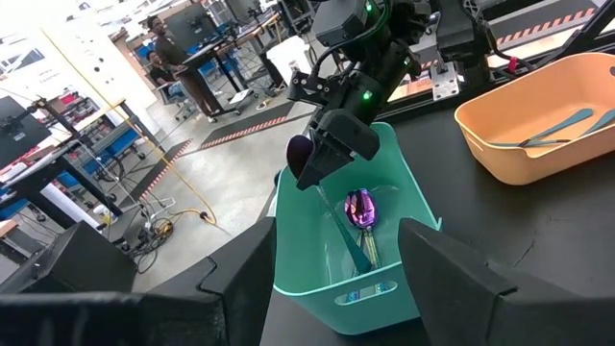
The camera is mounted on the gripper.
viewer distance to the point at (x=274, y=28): 4.81 m.
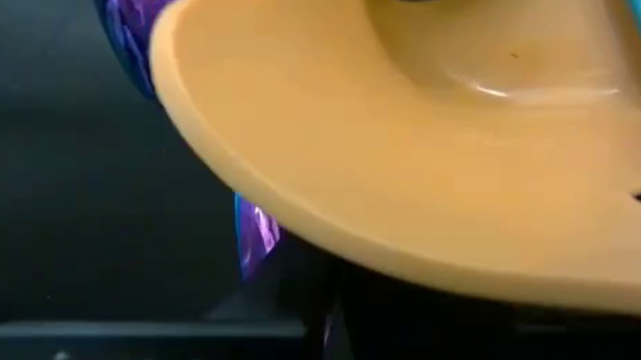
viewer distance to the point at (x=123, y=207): 0.16 m.
